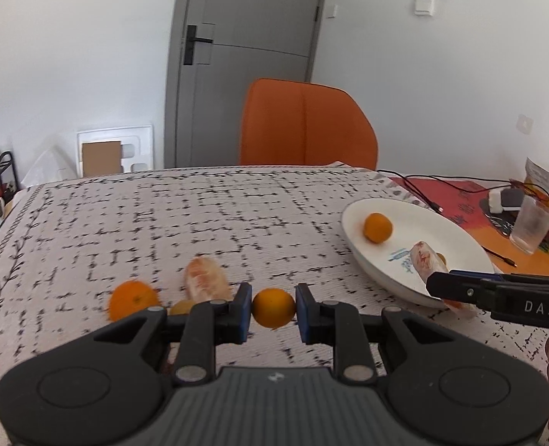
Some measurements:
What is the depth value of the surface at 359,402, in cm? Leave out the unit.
4.9
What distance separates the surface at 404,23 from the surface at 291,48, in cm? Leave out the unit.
77.8
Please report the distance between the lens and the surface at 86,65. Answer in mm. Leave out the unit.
1118
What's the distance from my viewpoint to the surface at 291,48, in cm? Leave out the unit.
151.3
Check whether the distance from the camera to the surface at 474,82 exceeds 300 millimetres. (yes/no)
Yes
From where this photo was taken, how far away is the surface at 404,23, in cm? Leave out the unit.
92.0
